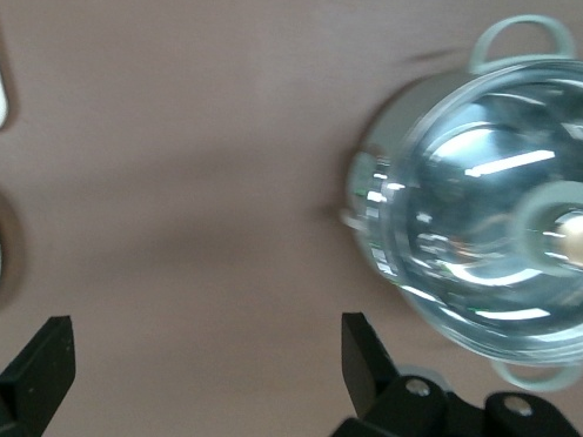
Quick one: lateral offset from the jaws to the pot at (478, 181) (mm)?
Probably 246 mm right.
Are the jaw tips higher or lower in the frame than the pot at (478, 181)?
The jaw tips are lower in the frame.
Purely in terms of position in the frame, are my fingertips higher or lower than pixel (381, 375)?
The fingertips are higher in the frame.
